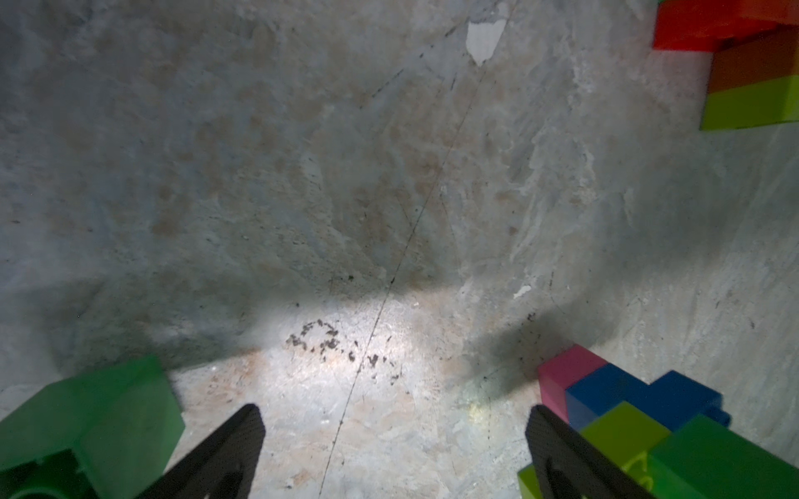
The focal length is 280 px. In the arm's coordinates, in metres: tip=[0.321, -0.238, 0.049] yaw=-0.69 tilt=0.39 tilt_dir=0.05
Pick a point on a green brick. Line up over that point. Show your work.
Green brick: pixel (705, 463)
Where the gripper would land: (370, 350)
Gap right in the picture ≈ 0.118 m
Gap up in the picture ≈ -0.028 m
Picture right, in the arm's axes = (cos(yaw), sin(yaw)) = (cos(-0.69), sin(-0.69)) = (0.771, -0.637)
Picture up, in the arm's axes = (-sin(yaw), cos(yaw)) = (0.637, 0.771)
Move = gap right × picture right + gap up × picture up = 0.118 × (0.771, -0.637) + (-0.028) × (0.637, 0.771) = (0.073, -0.097) m
New position = tip + move = (0.321, -0.238) + (0.073, -0.097) = (0.394, -0.335) m
Length of the move = √(0.073² + (-0.097)²) = 0.121 m
Already lined up (within 0.02 m)? 0.121 ≥ 0.02, so no
